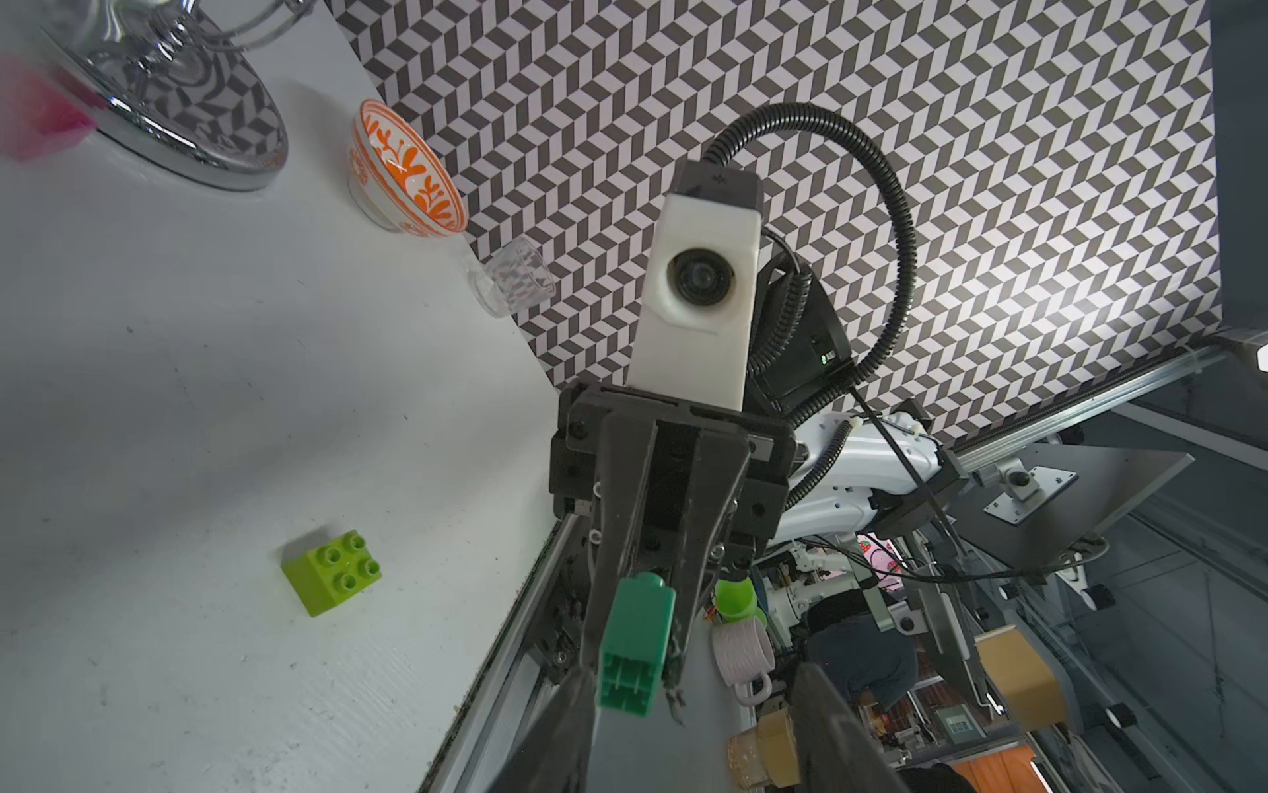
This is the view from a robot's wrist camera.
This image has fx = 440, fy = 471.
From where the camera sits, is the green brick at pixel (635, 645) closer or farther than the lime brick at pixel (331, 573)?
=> closer
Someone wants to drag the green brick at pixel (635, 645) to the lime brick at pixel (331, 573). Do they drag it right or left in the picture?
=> left
